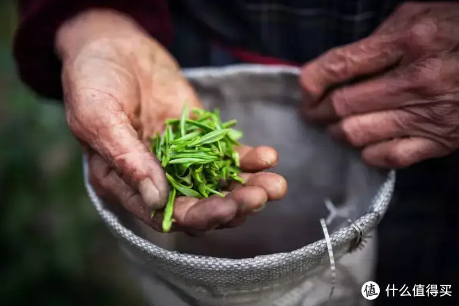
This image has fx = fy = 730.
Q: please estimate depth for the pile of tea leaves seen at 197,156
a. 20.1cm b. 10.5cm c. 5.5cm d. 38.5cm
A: d.
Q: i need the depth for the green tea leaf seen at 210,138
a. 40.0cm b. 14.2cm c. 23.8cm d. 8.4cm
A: a.
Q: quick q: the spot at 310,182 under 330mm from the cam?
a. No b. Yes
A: a.
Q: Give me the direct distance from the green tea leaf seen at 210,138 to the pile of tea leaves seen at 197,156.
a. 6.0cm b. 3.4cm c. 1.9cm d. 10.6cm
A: c.
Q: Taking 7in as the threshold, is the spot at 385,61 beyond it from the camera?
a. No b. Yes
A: b.
